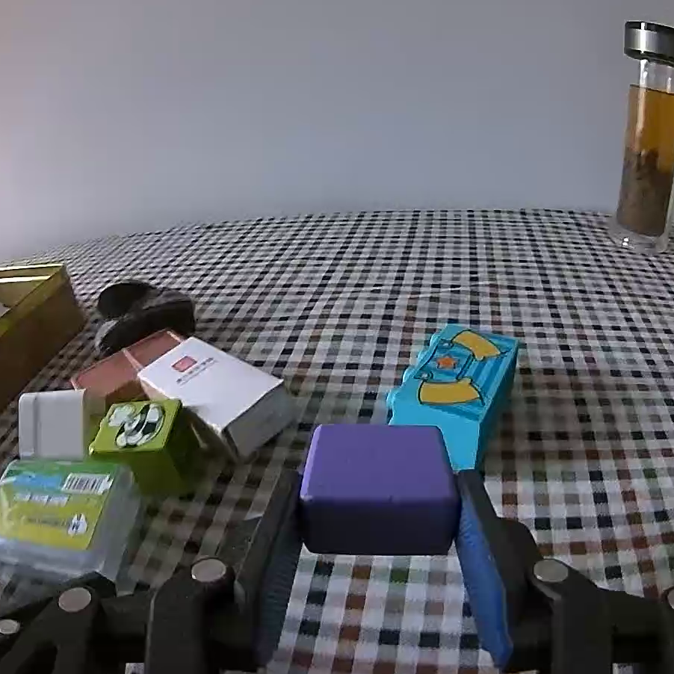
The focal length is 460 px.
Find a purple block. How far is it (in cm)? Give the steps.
Location: (379, 489)
Endpoints: (301, 489), (456, 489)
Apparent size = 456 - 301 = 155 px
True size ≈ 3.7 cm
Depth = focal length · true size / apparent size = 460 · 3.7 / 155 = 11.0 cm
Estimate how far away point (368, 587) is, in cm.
14.6
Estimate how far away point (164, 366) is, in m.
0.214
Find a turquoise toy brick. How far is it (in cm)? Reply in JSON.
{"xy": [459, 384], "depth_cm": 18.4}
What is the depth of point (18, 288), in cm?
31.8
